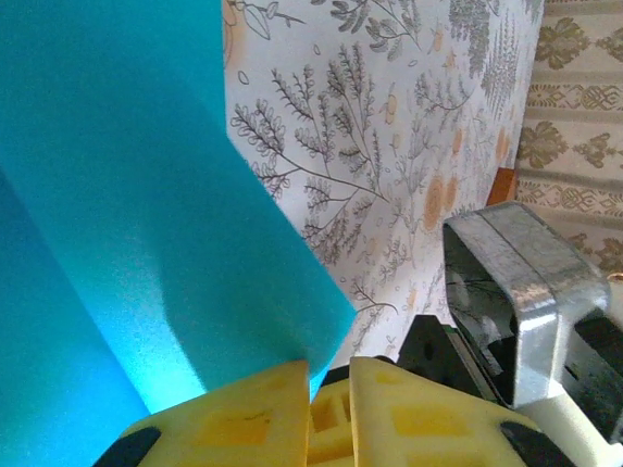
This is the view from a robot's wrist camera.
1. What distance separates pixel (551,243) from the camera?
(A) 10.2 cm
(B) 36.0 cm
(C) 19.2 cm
A
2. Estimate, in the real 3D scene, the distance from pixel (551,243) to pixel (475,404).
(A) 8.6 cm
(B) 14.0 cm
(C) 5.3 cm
C
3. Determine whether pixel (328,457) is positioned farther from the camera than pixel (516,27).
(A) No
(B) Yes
A
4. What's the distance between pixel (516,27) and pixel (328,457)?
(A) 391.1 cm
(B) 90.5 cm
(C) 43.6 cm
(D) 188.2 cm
C
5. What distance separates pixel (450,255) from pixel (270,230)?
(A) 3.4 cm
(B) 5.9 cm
B
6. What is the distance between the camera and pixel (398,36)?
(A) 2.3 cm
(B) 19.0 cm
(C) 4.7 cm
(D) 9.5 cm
B
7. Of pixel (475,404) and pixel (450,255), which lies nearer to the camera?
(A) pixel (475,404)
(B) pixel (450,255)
A
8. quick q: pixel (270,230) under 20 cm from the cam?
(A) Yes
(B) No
A
